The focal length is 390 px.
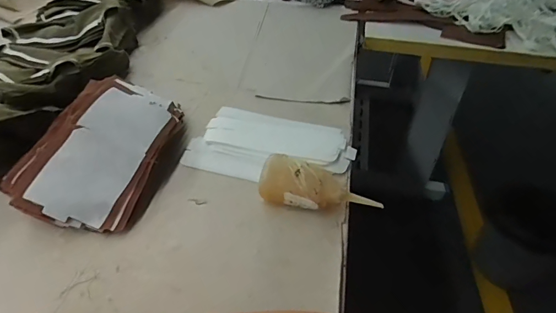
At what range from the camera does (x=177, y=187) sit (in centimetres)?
57.9

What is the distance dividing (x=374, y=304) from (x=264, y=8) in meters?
0.92

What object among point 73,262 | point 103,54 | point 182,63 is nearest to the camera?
point 73,262

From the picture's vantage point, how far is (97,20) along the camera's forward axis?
2.864ft

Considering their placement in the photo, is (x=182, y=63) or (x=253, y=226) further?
(x=182, y=63)

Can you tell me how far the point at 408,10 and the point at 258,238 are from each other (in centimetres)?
95.1

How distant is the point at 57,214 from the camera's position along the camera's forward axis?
49.1 cm

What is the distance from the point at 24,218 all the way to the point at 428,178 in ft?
4.80

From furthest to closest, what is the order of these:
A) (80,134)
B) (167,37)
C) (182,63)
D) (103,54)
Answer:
(167,37)
(182,63)
(103,54)
(80,134)

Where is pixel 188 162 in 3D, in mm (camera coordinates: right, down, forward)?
(-147, 10, 627)

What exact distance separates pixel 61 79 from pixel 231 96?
1.023ft

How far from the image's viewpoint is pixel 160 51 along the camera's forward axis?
905 millimetres

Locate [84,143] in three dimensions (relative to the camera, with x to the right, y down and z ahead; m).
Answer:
(-0.276, -0.018, 0.542)

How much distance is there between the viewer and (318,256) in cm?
48.6

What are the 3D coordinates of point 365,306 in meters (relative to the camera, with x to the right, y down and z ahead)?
(0.231, 0.396, 1.036)

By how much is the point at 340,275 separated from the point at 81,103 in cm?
44.4

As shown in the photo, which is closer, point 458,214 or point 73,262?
point 73,262

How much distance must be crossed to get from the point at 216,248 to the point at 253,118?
282 millimetres

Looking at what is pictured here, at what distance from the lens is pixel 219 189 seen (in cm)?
57.9

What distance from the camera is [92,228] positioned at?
1.656 feet

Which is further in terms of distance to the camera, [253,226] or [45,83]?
[45,83]

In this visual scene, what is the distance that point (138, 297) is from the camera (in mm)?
441

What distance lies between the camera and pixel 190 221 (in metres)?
0.53
